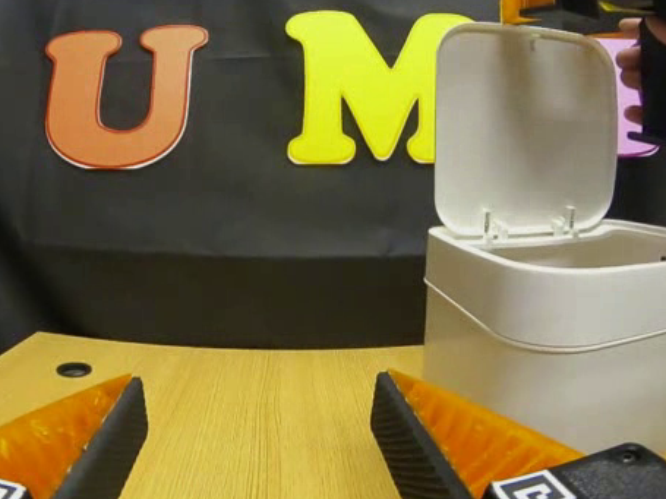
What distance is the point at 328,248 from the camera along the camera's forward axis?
0.758 metres

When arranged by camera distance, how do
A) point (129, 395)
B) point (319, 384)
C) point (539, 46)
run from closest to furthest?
point (129, 395) → point (539, 46) → point (319, 384)

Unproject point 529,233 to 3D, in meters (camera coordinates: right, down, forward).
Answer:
(0.175, -0.011, 0.391)

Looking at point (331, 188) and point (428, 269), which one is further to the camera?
point (331, 188)

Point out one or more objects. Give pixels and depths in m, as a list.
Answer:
- bin (580,343): 0.213 m
- counter (245,471): 0.412 m

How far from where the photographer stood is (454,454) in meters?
0.108

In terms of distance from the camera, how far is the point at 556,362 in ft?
0.721

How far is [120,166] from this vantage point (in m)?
0.714

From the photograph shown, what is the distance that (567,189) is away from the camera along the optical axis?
0.382 m

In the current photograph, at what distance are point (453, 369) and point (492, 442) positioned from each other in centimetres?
20.5

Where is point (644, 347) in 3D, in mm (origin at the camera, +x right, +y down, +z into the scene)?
(178, 69, 219)

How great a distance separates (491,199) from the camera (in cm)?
37.9

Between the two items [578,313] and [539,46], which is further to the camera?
[539,46]

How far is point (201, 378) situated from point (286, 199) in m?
0.344

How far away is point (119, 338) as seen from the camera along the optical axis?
0.761 metres

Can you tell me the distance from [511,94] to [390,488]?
16.36 inches

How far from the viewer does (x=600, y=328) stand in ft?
0.691

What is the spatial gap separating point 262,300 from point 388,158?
0.337m
